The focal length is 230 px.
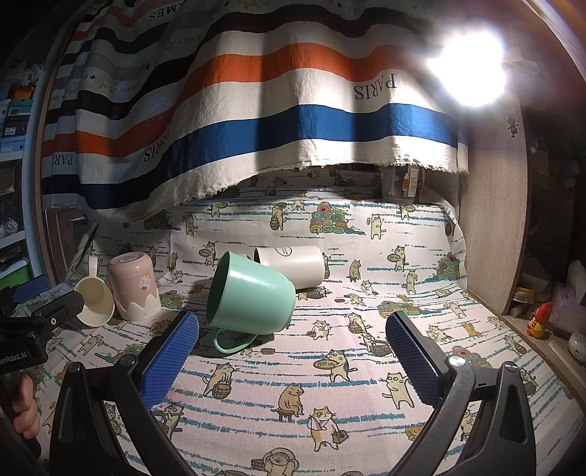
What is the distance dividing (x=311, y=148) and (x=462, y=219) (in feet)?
1.165

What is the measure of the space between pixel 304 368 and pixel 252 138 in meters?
0.368

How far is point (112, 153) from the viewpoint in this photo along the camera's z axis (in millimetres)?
383

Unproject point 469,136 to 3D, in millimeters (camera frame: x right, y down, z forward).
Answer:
(354, -222, 307)

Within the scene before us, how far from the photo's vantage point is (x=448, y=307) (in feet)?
0.994

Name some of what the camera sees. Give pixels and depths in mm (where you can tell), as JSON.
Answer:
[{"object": "wooden side panel", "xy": [494, 227]}, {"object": "bright lamp", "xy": [473, 70]}, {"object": "cream cup", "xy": [293, 266], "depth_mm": 359}, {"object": "green cup", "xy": [253, 293], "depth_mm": 224}]

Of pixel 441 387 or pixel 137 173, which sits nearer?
pixel 441 387

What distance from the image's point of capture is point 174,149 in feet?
1.040

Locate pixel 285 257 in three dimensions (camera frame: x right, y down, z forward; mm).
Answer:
(-13, 16, 360)

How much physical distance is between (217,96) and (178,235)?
301 millimetres

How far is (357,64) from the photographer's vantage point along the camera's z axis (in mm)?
350

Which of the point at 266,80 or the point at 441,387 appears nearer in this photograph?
the point at 441,387

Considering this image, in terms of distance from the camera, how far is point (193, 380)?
0.605 ft

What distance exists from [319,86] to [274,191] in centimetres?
26.7

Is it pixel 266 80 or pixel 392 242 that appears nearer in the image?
pixel 266 80

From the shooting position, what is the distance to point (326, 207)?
42.7 centimetres

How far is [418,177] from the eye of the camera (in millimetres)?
402

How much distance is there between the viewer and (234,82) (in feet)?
0.998
